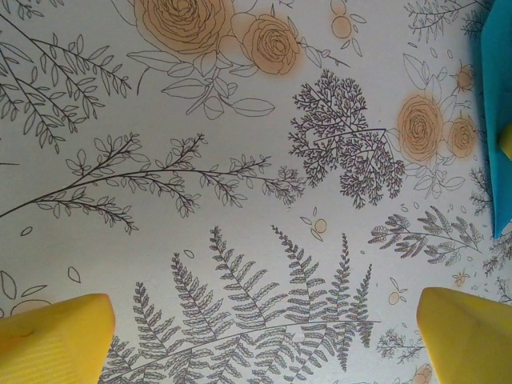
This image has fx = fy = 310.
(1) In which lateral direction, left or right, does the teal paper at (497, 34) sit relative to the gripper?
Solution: right
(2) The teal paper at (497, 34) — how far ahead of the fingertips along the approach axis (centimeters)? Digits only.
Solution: 15.7
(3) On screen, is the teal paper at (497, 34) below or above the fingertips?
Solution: above
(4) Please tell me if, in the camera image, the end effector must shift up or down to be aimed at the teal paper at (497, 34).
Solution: up
